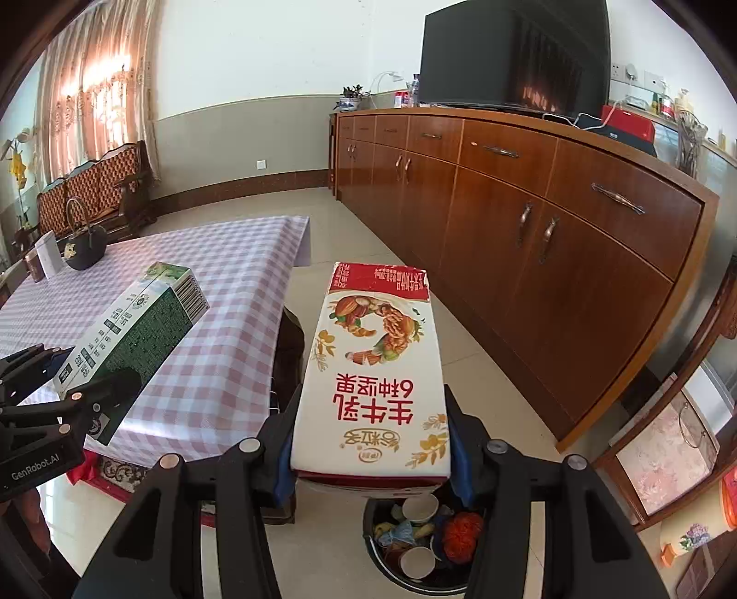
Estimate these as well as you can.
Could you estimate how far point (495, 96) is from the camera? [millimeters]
820
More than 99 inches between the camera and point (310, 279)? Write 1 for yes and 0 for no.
0
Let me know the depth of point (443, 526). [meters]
0.407
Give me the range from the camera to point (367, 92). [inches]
76.6
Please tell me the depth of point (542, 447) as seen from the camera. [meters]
0.647
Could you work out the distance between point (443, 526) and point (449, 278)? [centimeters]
85.8
